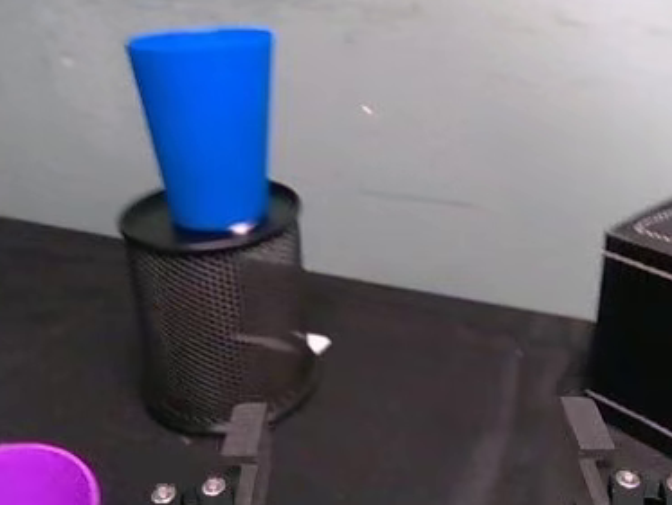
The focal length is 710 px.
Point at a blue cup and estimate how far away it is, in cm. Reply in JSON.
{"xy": [204, 78], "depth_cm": 28.5}
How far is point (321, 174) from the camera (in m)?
0.78
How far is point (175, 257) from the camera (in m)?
0.30
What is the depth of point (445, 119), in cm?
69.8
